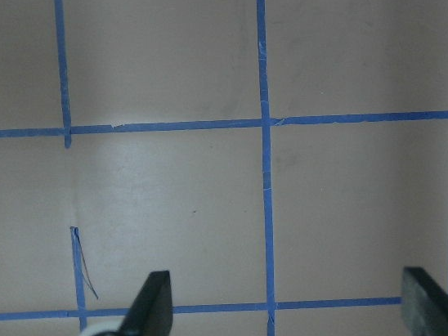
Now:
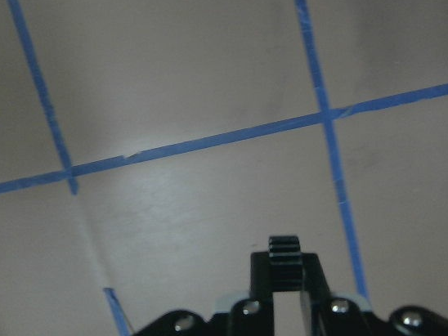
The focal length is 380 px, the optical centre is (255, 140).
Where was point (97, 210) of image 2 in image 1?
[81, 163]
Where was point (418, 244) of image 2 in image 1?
[320, 233]
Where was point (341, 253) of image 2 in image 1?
[261, 230]
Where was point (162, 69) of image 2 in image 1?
[153, 67]
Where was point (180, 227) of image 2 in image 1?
[141, 188]
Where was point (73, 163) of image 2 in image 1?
[71, 124]
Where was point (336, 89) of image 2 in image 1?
[275, 104]
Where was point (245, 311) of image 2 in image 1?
on the gripper
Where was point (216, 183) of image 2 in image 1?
[176, 158]
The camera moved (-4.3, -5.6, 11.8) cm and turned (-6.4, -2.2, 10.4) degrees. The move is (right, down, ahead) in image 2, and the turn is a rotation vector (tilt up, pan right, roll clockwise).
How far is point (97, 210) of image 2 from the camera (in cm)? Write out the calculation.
Same point in image 1: (81, 163)
Lens distortion: small
With the camera's turn undone = (81, 163) rotated by (6.4, 2.2, -10.4) degrees = (102, 150)
Shift in y = 150 - 210 = -60 px
Pixels from centre = 150 - 140 = 10 px
Depth = (focal length * move down - pixels from centre * move ahead) / shift = (380 * (-5.6) - 10 * 11.8) / (-60) = (-2128 - 118) / (-60) = -2246 / (-60) = 37.4 cm
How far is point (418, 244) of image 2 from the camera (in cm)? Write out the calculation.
Same point in image 1: (320, 233)
Lens distortion: small
With the camera's turn undone = (320, 233) rotated by (6.4, 2.2, -10.4) degrees = (345, 176)
Shift in x = 345 - 418 = -73 px
Pixels from centre = 345 - 255 = 90 px
Depth = (focal length * move right - pixels from centre * move ahead) / shift = (380 * (-4.3) - 90 * 11.8) / (-73) = (-1634 - 1062) / (-73) = -2696 / (-73) = 36.9 cm
